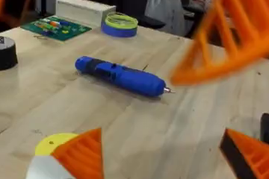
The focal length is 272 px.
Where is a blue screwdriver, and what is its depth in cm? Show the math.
Pixel: (121, 74)
Opposite edges: (119, 87), (125, 66)
Apparent span = √((125 - 119)² + (87 - 66)²) = 22 px
True span ≈ 4.6 cm
Distance from the camera = focal length · true span / apparent span = 272 · 4.6 / 22 = 56.9 cm
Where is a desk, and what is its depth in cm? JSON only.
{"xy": [160, 145], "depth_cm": 45.0}
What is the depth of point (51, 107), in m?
0.50
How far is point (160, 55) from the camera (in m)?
0.78
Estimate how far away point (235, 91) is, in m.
0.65
